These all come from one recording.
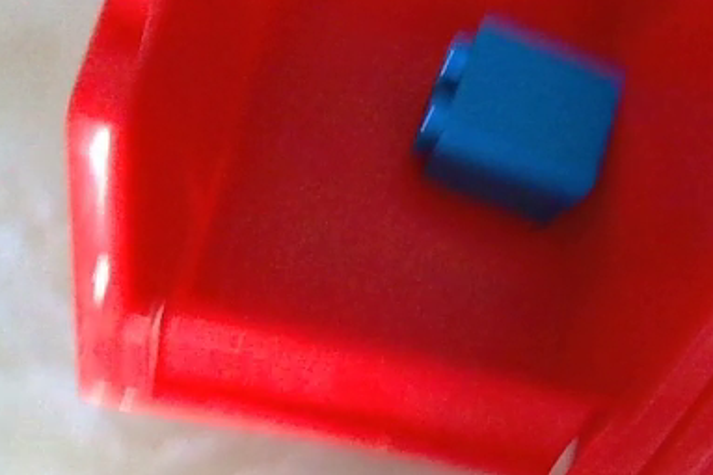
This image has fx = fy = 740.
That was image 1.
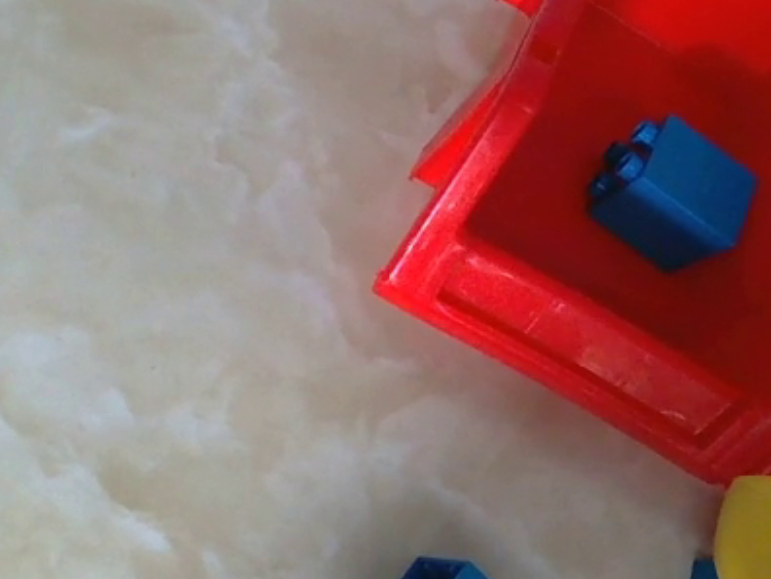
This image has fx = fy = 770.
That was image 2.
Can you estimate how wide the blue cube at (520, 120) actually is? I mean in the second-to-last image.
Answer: 4.5 cm.
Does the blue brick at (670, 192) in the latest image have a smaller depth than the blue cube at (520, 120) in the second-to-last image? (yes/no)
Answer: No.
